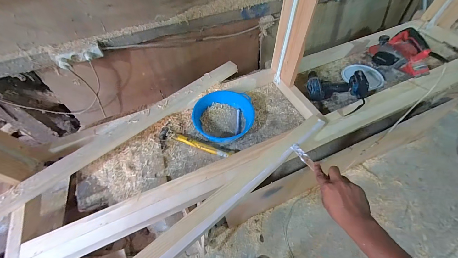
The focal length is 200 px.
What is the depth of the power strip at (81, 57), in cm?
86.1
